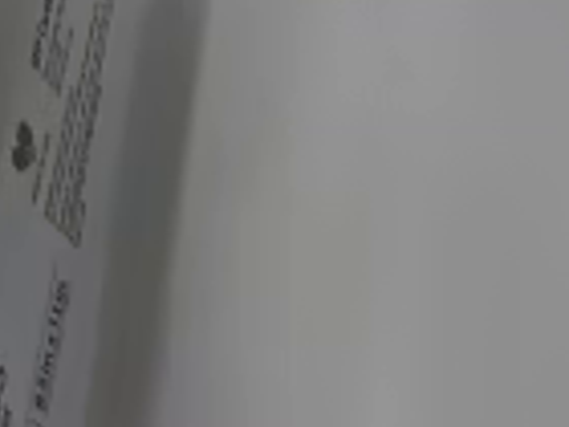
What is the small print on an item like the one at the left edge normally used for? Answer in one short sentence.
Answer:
It gives people information about the product.
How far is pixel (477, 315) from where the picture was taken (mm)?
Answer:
Depth: 226 mm.
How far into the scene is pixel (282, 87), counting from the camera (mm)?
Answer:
Maybe 256 mm.
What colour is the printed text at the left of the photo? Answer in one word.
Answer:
Black
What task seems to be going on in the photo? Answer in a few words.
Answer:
Unclear; no task is visible
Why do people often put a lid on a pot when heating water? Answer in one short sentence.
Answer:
A lid keeps the heat in, so the water boils faster.
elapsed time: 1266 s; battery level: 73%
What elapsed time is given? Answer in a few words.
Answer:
1266 s
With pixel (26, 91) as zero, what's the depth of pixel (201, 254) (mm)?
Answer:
Pixel (201, 254) sits 35 mm further back.
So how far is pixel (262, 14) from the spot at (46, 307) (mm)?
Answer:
Estimated: 87 mm.
